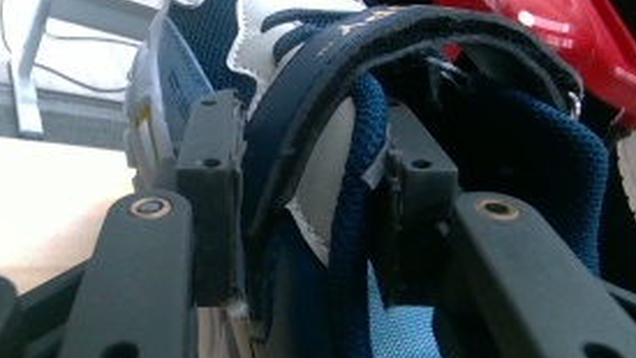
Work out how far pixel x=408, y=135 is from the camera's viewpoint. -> Approx. 9.0 cm
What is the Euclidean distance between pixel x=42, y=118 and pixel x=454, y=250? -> Approx. 172.4 cm
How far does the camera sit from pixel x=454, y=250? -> Approx. 7.7 cm
